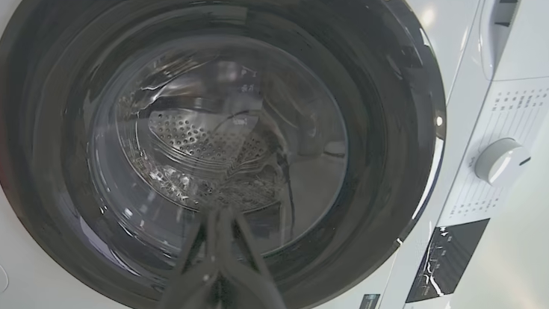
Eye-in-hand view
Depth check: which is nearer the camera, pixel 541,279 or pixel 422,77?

Pixel 422,77

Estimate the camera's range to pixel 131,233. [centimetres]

50.5 cm

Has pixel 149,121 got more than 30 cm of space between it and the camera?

Yes

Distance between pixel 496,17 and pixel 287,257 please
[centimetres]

37.3 cm

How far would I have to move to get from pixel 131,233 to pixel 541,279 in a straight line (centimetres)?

78.5 cm

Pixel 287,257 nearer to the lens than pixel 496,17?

No

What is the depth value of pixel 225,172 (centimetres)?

51.3 cm

